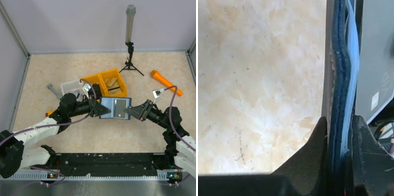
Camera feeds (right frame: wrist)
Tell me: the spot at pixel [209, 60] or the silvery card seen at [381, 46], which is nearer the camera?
the silvery card seen at [381, 46]
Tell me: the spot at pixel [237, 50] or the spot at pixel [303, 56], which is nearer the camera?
the spot at pixel [237, 50]
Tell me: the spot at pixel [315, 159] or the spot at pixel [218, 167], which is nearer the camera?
the spot at pixel [315, 159]
